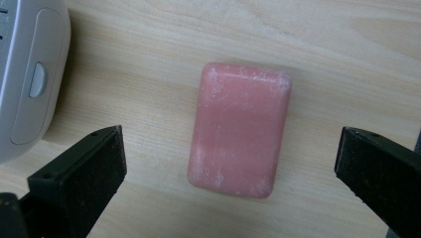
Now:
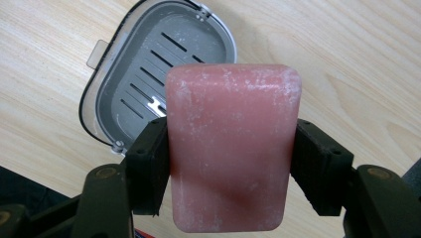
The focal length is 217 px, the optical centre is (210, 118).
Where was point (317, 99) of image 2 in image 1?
[226, 27]
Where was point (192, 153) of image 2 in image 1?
moved
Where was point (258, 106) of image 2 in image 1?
moved
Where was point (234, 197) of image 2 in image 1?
moved
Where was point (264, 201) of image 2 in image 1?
moved
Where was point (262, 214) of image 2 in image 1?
moved
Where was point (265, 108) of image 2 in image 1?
moved
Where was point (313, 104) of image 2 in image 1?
[224, 36]
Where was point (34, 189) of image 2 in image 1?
out of view
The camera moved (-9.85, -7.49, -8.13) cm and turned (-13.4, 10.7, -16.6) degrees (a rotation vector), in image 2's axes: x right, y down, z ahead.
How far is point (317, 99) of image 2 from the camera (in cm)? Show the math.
Match in image 1: (226, 27)
Lens distortion: small
With the camera's turn undone = (226, 27) rotated by (13.4, -10.7, 16.6) degrees = (222, -35)
Disparity in y = -35 − 99 = -134 px
Pixels from centre = -35 − 118 = -153 px
Depth = (focal length × move down − pixels from centre × move ahead) / disparity = (217 × (-7.49) − (-153) × (-8.13)) / (-134) = (-1625.33 − 1243.89) / (-134) = -2869.22 / (-134) = 21.4 cm
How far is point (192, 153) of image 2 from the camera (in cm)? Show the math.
Match in image 1: it moved, so can't triangulate
Depth ≈ 8.5 cm
